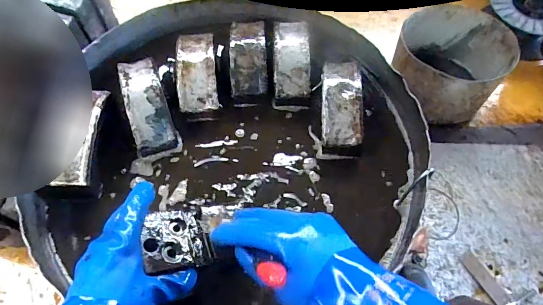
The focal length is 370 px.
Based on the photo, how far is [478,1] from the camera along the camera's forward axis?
117.4cm

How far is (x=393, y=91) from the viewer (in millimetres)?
598

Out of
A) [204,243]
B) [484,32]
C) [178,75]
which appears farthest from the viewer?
[484,32]

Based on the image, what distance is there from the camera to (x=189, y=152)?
22.85 inches

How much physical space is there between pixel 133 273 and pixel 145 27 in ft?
1.511

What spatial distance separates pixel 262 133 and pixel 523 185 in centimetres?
73.9

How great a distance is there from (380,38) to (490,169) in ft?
1.686

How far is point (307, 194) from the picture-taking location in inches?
21.36

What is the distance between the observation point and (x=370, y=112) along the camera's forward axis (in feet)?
2.046

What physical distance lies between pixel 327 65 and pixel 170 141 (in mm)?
281

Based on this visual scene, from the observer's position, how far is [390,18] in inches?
46.28

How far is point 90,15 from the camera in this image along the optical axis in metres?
0.787

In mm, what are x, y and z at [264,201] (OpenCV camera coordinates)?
(-10, 72, 535)

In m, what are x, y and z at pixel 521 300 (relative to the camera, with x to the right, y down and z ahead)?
(0.545, 0.323, 0.797)

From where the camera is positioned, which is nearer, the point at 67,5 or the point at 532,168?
the point at 67,5

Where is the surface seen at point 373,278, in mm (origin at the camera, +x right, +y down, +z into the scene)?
(88, 109, 316)

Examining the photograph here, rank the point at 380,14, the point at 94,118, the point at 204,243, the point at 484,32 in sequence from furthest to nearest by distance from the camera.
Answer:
the point at 380,14 > the point at 484,32 > the point at 94,118 > the point at 204,243

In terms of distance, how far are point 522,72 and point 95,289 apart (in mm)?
1373

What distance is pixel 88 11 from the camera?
77.8cm

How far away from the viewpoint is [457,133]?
0.949 meters

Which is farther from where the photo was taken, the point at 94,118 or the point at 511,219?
the point at 511,219

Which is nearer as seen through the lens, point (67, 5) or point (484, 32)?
point (67, 5)

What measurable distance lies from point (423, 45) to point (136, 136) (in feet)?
2.960
